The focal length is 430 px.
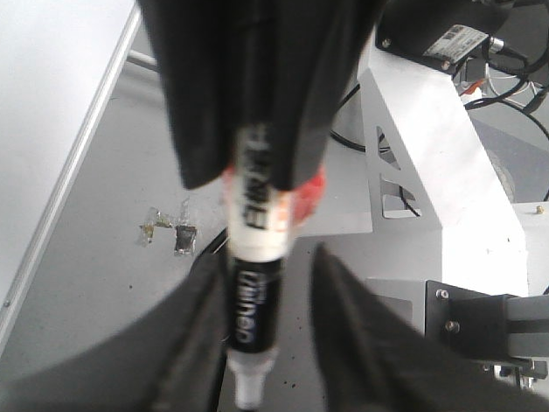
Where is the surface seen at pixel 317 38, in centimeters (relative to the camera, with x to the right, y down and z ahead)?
(0.8, -3.1, 7.9)

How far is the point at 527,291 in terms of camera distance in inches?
20.18

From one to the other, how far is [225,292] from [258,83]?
58mm

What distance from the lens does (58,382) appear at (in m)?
0.063

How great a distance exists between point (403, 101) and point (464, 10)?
100 millimetres

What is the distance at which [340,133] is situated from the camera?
1.347 m

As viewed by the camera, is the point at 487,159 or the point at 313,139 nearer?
the point at 313,139

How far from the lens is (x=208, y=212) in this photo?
112.9cm

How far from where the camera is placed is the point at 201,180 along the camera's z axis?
0.100 m

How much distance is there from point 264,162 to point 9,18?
0.296m

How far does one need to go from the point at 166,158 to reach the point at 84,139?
2.530 ft

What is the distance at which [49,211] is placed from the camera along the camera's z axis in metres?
0.346

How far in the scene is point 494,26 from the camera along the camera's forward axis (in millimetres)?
390

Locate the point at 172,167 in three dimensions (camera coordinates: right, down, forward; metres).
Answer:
(-0.270, -0.102, 1.132)

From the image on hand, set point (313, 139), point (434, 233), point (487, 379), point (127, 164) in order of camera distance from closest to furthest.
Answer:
point (487, 379)
point (313, 139)
point (434, 233)
point (127, 164)

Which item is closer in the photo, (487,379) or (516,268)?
(487,379)

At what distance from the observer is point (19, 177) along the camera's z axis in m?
0.326

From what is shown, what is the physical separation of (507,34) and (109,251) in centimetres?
90.6

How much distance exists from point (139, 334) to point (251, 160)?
43 millimetres

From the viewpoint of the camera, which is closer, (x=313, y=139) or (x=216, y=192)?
(x=313, y=139)

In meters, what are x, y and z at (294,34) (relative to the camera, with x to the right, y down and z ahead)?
(0.004, -0.032, 0.079)

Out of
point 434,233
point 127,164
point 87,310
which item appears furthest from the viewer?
point 127,164

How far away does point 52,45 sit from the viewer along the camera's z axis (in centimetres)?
33.3
